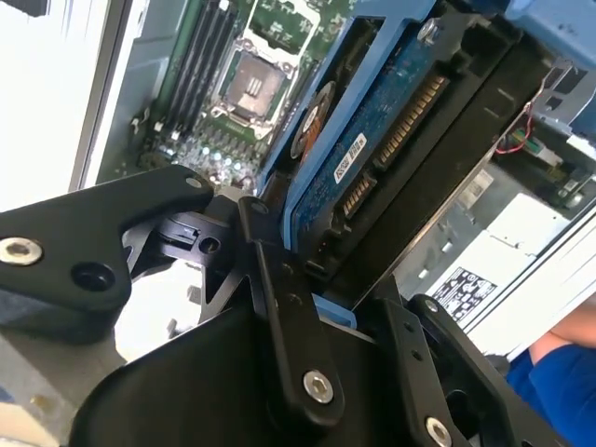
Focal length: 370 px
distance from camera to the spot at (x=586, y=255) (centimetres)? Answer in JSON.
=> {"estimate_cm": 34.2}
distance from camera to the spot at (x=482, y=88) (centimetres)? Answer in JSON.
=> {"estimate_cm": 8.1}
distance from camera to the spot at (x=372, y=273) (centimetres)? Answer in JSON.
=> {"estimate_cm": 10.4}
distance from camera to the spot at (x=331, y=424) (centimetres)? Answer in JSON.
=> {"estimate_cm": 6.1}
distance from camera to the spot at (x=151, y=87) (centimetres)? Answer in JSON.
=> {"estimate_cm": 40.1}
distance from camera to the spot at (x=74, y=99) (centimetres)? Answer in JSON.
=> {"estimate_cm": 45.0}
